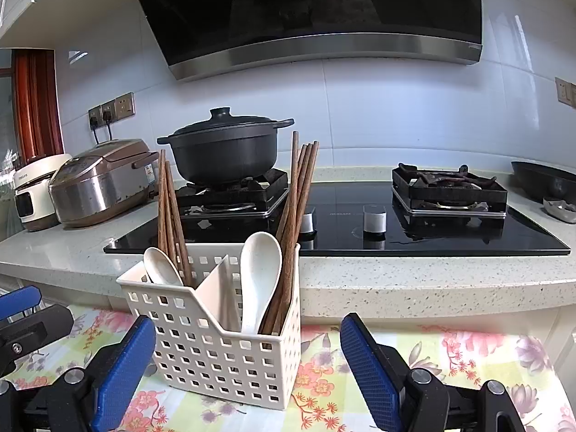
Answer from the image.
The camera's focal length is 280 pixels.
**What is the true length of the white spoon at (260, 255), not its size in pixels?**
7.5 cm

**In terms of distance to the camera, which is greater: the metal rice cooker at (109, 178) or the white slotted utensil holder?**
The metal rice cooker

**how far is it the black pot at (224, 149) to the white spoon at (260, 255)**
31.6 cm

**teleop here, will the white spoon at (260, 255) fit between the pads at 6.2 cm open? Answer yes or no.**
Yes

**Depth of the white spoon at (260, 255) from the viewer?**
23.9 cm

